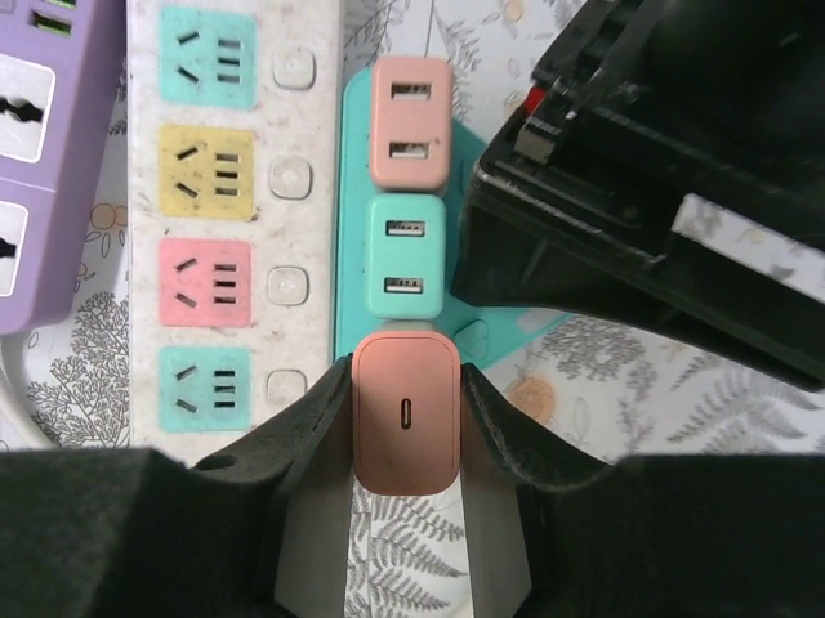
[request] the depth at the teal adapter at (407, 259)?
A. 8.9cm
B. 16.1cm
C. 4.9cm
D. 29.1cm
[reply] B
[request] Please tell me how long the pink adapter at (410, 121) is.
A. 9.8cm
B. 15.2cm
C. 4.0cm
D. 6.3cm
[reply] C
[request] What's the camera's distance to the pink adapter at (410, 121)?
A. 15.6cm
B. 34.1cm
C. 74.4cm
[reply] A
[request] In this image, is the pink adapter at (410, 121) narrower than 1cm?
A. No
B. Yes
[reply] A
[request] how far away is the pink plug at (405, 438) from the camera in this shot
A. 22.4cm
B. 12.7cm
C. 4.1cm
D. 7.2cm
[reply] B
